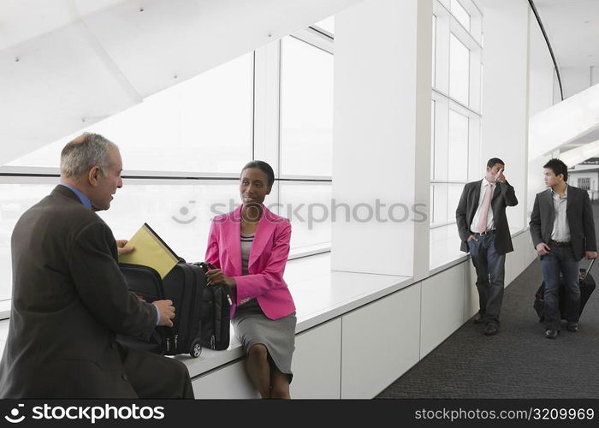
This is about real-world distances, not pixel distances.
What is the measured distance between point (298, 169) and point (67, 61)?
4.09 m

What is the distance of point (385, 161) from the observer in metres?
5.07

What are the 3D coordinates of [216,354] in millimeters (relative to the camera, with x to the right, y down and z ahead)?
(-379, 645, 2643)

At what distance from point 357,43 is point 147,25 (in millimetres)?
2797

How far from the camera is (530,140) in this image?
12547mm

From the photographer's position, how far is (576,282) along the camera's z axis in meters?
6.01

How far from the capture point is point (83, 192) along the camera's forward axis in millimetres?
1884

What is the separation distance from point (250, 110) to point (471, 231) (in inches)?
109

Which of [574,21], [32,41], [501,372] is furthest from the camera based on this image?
[574,21]

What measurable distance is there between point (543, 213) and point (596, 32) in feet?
32.0

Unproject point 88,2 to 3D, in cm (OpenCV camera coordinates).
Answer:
(-88, -89, 241)

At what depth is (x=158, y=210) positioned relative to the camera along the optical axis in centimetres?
458

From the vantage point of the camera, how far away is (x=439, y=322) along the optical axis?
5.64m

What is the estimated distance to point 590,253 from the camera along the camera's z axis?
579cm

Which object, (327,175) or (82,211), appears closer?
(82,211)

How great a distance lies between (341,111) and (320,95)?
1692 mm

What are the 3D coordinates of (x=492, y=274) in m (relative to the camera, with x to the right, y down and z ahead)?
(2.11, 0.66, 6.31)

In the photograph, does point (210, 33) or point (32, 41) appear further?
point (210, 33)

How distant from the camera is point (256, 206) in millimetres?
3105

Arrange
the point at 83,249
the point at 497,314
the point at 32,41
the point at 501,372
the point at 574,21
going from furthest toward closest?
the point at 574,21 > the point at 497,314 > the point at 501,372 > the point at 32,41 > the point at 83,249

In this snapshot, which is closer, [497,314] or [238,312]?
[238,312]

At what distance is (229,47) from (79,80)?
994 mm

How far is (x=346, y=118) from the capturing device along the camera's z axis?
5258 mm
